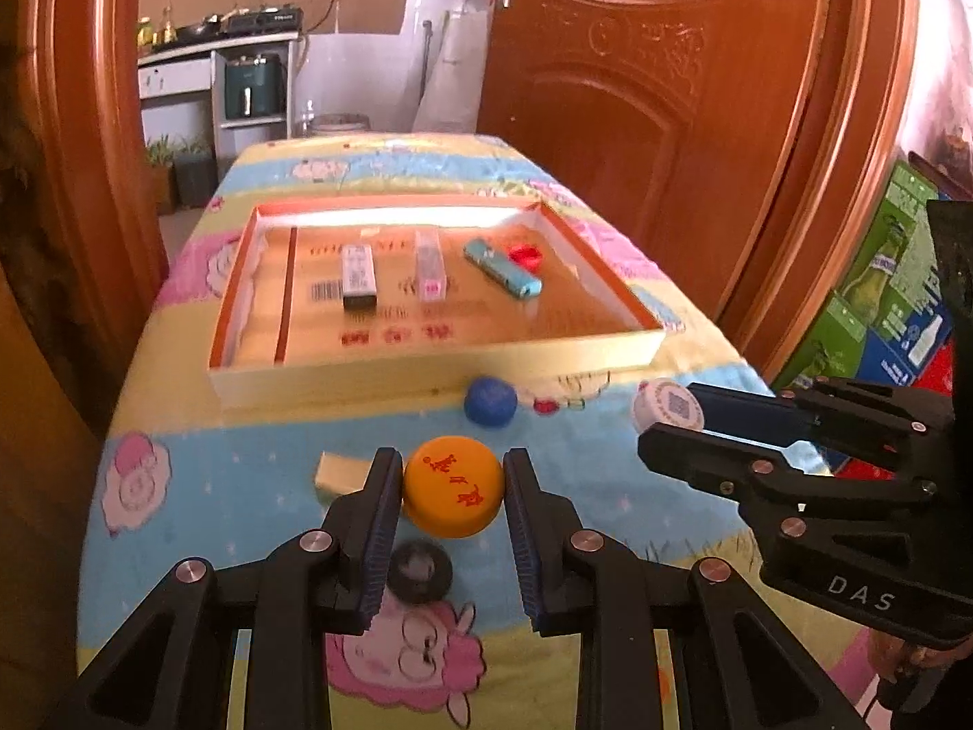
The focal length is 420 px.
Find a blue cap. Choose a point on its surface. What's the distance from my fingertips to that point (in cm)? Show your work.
Where the fingertips would meet: pixel (455, 460), depth ~ 13.1 cm
Blue cap: pixel (490, 401), depth ~ 23.8 cm
Forward = object depth - fingertip depth = 23.8 - 13.1 = 10.7 cm
Right of the fingertips ~ 2.0 cm
Down from the fingertips ~ -0.6 cm
Straight-line distance = sqrt(forward**2 + right**2 + down**2) = sqrt(10.7**2 + 2.0**2 + (-0.6)**2) = 10.9 cm
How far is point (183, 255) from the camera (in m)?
0.344
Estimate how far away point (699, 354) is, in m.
0.322
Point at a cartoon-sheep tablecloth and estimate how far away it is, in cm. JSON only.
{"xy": [223, 498], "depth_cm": 18.2}
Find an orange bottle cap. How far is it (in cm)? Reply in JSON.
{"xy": [453, 485], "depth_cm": 11.4}
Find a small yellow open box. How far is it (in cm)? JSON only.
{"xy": [340, 472], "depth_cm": 18.9}
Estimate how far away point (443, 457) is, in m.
0.119
